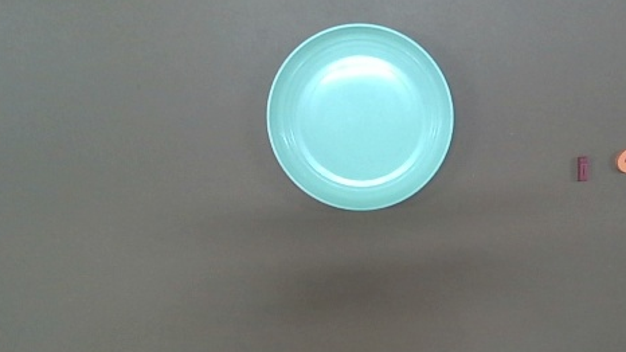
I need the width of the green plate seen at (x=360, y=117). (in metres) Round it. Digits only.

0.20

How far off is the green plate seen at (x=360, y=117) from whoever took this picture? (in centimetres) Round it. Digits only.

57

